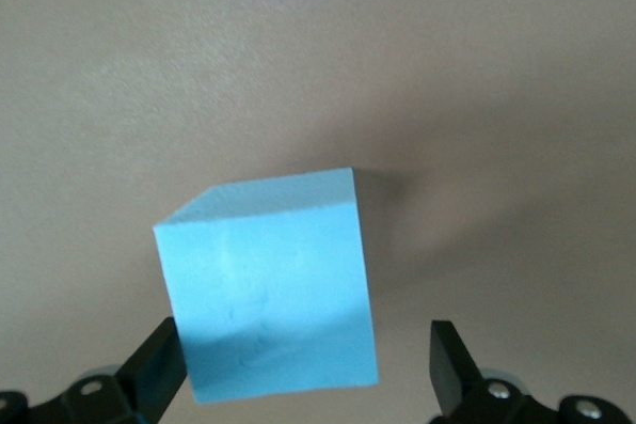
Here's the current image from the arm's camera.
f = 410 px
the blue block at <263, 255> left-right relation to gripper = left
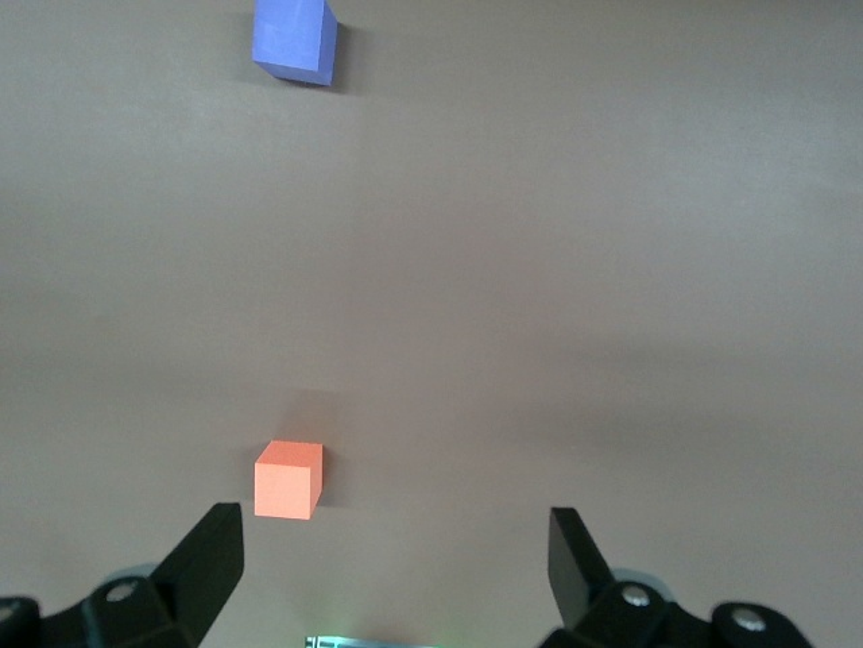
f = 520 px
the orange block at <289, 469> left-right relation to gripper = left
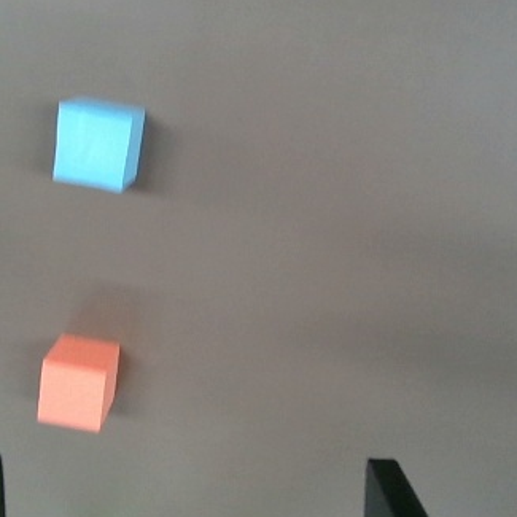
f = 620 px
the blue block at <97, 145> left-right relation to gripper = left
